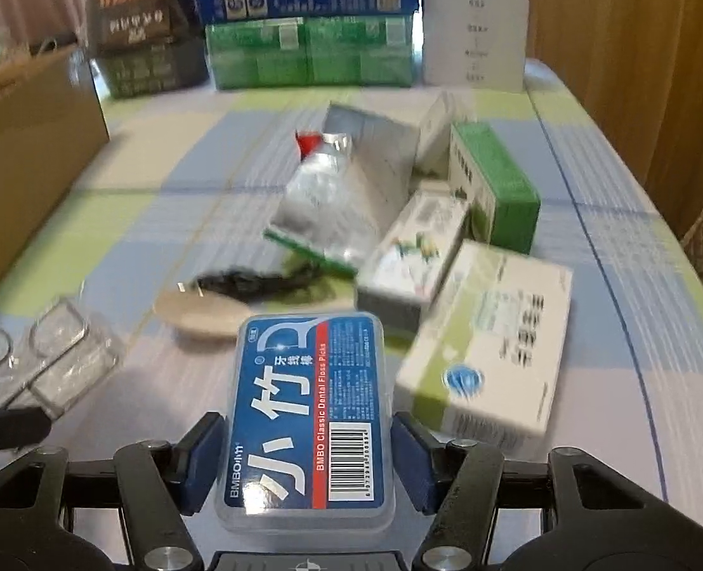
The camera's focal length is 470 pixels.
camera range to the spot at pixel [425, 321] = 23.2 cm
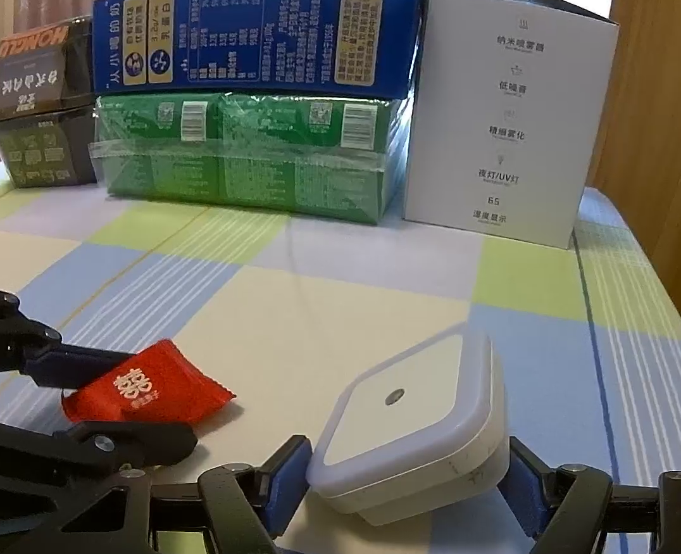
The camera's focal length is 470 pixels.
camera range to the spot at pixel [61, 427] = 18.0 cm
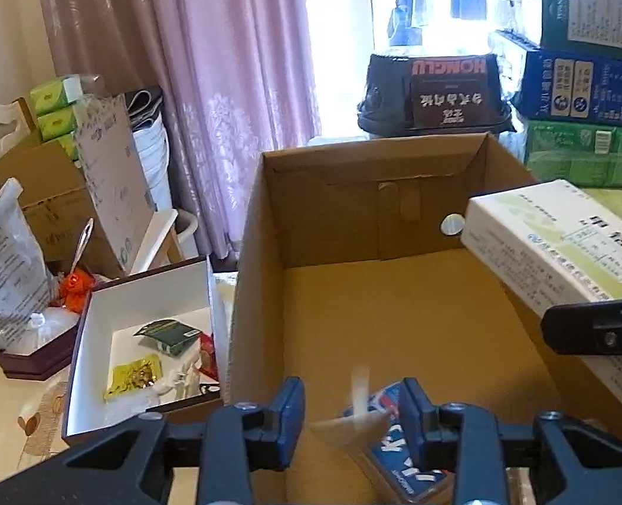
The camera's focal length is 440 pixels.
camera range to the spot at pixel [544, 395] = 27.7 cm
